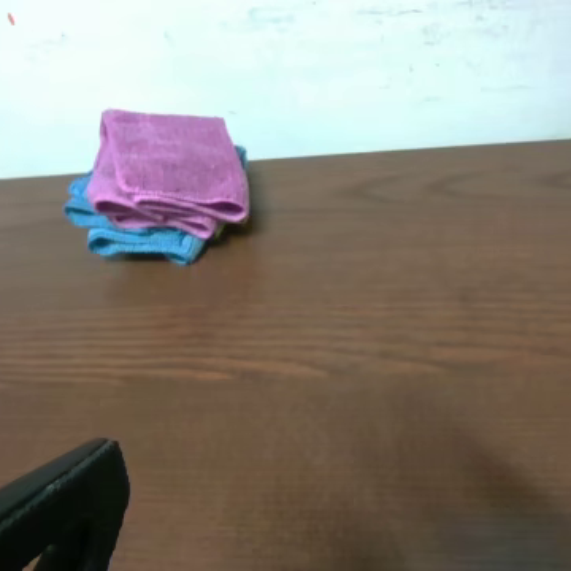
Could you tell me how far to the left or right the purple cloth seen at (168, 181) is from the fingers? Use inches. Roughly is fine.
6 inches left
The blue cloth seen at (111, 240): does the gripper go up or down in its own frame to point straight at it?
down
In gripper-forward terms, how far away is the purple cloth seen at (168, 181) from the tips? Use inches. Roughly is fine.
13 inches
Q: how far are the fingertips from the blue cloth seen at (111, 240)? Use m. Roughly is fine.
0.40 meters
